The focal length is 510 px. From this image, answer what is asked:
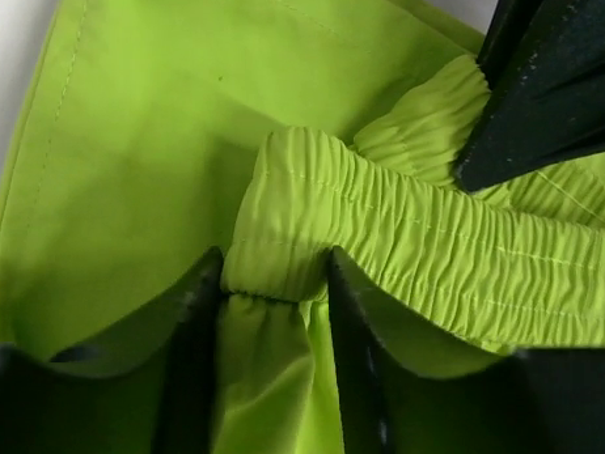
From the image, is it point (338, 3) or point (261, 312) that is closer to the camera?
point (261, 312)

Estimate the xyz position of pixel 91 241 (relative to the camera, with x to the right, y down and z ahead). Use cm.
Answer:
(-6.0, 0.4, 14.3)

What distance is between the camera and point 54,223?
13.8 centimetres

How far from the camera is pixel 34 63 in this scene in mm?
138

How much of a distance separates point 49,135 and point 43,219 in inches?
0.91

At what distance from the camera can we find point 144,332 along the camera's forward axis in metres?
0.088

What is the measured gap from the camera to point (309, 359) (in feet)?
0.415

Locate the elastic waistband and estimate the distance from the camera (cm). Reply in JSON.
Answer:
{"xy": [447, 246], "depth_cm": 16.7}

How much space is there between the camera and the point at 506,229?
7.07 inches

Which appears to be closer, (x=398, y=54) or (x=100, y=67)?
(x=100, y=67)

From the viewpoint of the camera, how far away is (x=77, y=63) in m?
0.138

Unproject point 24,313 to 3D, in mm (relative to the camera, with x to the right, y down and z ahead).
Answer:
(-75, 23, 136)

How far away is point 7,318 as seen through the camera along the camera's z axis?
133 millimetres

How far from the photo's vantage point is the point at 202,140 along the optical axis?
155mm

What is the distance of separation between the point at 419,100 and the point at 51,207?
4.49 inches

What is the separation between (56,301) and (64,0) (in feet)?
0.273

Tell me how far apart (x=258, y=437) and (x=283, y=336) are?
23 mm
